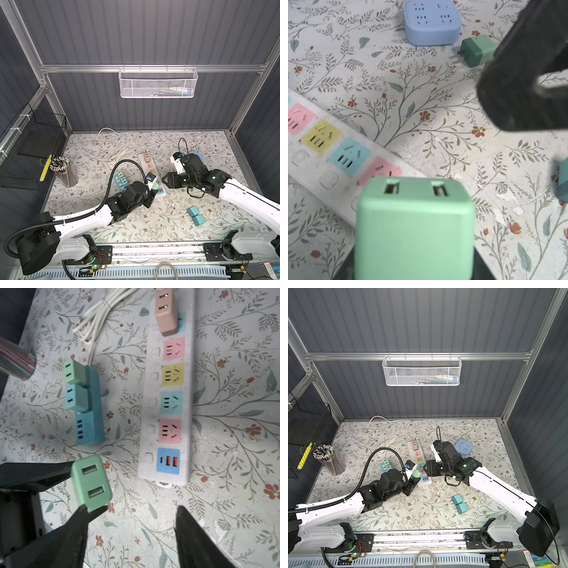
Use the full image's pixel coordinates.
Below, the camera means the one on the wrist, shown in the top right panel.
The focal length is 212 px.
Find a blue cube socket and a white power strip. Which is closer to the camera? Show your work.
Blue cube socket: at (431, 20), depth ≈ 36.5 cm
White power strip: at (292, 153), depth ≈ 23.1 cm
Comparison: 23.1 < 36.5
Answer: white power strip
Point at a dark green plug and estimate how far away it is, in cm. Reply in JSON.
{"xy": [476, 50], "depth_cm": 33.4}
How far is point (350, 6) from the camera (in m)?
0.436
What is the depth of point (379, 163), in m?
0.227
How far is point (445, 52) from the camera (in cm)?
36.9
